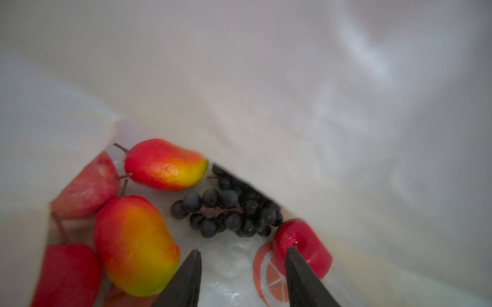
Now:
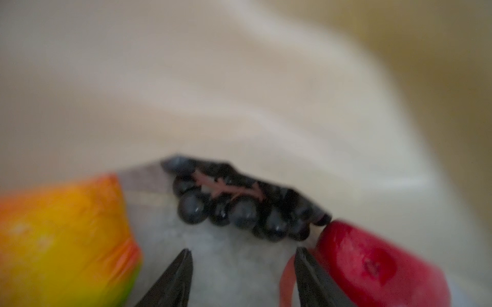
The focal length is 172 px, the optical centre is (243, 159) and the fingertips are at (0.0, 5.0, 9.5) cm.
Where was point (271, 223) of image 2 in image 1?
[247, 227]
